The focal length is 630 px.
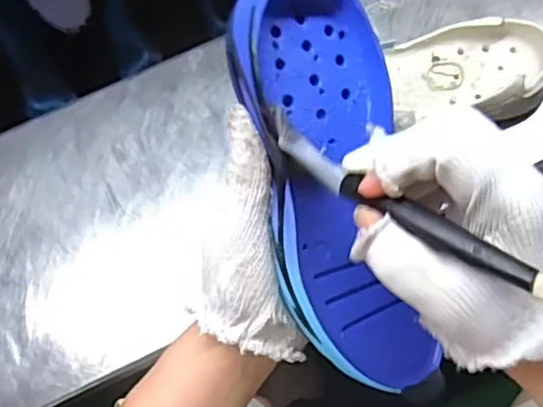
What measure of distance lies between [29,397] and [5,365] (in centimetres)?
3.4

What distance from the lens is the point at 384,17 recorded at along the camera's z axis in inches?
22.82

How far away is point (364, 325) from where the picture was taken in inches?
13.70

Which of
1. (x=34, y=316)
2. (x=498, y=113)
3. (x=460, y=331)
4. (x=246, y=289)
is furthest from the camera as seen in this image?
(x=34, y=316)

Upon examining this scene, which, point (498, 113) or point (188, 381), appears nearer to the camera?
point (188, 381)

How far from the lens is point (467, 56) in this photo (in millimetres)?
539

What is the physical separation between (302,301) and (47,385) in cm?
30.4

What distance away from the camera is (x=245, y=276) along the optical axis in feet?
1.060

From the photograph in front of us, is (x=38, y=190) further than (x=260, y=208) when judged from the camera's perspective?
Yes

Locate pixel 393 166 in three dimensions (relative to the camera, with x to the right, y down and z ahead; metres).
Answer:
(0.051, -0.015, 0.258)

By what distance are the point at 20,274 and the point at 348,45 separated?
1.192ft

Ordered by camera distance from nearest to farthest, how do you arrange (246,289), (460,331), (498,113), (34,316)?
(460,331) → (246,289) → (498,113) → (34,316)

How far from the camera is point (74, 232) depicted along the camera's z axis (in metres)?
0.566

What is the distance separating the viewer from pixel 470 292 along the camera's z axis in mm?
249

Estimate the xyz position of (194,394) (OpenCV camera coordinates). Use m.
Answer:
(-0.039, 0.100, 0.335)

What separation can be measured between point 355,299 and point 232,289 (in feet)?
0.234

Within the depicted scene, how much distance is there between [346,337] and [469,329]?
10.0 centimetres

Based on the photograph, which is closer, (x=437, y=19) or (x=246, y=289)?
(x=246, y=289)

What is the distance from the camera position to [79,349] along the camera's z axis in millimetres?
541

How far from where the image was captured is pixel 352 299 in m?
0.347

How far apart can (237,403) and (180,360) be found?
0.039 metres

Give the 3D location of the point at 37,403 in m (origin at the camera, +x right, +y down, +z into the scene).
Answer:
(-0.185, 0.162, 0.535)

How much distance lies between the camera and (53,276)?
55.9 centimetres
